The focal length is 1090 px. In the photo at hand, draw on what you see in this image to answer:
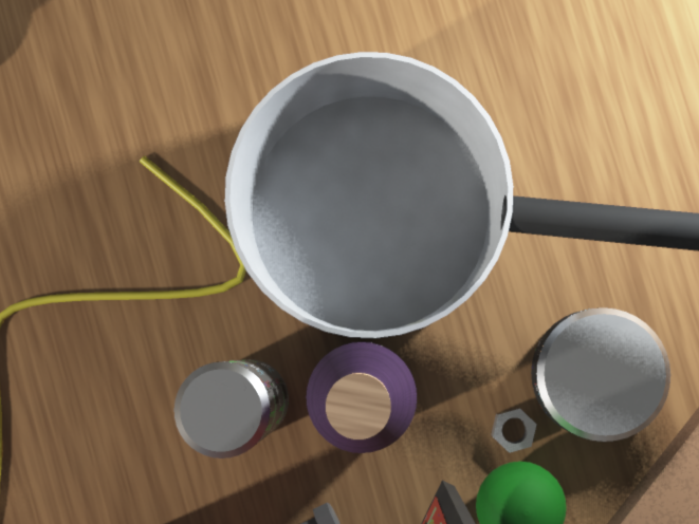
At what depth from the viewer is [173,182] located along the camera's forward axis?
2.423ft

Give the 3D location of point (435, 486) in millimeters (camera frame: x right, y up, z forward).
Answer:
(57, -149, 723)

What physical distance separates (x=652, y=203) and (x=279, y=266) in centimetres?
25.4

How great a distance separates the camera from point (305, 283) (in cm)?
73.2

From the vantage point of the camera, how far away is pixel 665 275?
0.730 m

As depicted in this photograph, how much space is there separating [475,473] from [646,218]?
0.211 meters

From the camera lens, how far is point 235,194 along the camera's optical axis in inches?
26.14

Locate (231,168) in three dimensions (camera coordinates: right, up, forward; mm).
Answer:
(-70, 55, 647)

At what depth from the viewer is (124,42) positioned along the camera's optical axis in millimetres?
752

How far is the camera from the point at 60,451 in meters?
0.731

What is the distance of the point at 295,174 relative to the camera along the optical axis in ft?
2.420

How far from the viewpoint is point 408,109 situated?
0.739m

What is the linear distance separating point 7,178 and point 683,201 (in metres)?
0.458

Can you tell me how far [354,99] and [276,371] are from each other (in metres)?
0.190
